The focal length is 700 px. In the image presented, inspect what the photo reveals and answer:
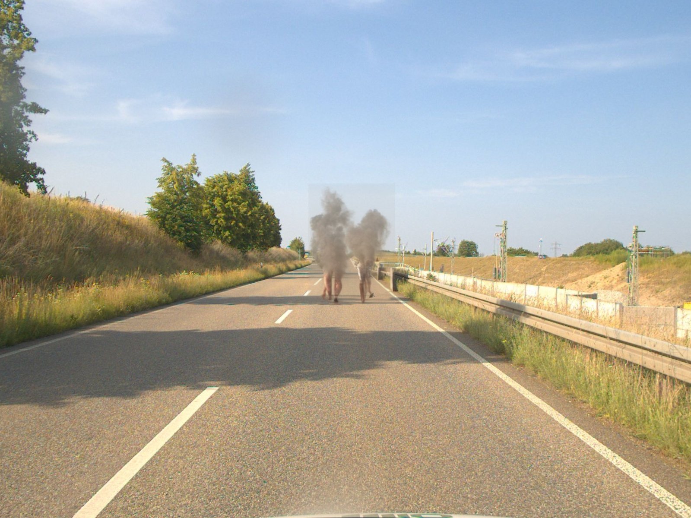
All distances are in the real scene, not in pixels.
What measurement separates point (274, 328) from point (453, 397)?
7.67m

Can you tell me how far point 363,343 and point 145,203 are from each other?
39.3 metres

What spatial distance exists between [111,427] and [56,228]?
73.5 ft

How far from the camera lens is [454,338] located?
13.7 m

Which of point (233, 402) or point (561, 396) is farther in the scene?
point (561, 396)

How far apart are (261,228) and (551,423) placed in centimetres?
7174

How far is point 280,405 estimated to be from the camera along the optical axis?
721cm

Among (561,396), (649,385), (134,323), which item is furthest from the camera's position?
(134,323)

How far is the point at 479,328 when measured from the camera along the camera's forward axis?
13806 millimetres

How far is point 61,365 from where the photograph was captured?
9.73 metres

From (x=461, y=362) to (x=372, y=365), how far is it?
1421 millimetres

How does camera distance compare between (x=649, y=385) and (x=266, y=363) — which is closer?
(x=649, y=385)

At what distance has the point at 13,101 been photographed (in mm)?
19537

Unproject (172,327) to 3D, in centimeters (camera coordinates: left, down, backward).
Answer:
(371, 140, -1501)

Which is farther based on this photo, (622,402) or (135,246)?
(135,246)

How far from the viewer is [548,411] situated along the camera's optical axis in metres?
7.09

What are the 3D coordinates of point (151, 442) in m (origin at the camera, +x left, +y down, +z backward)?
(1.56, 1.41, -5.66)

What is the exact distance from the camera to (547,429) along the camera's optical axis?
20.9 ft

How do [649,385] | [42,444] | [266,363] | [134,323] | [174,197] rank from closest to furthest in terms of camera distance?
1. [42,444]
2. [649,385]
3. [266,363]
4. [134,323]
5. [174,197]

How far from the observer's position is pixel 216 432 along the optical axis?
20.0ft

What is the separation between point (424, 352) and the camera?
11428 millimetres

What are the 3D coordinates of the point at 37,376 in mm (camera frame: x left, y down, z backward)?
(3872, 1409, -8870)

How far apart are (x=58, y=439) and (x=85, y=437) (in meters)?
0.21
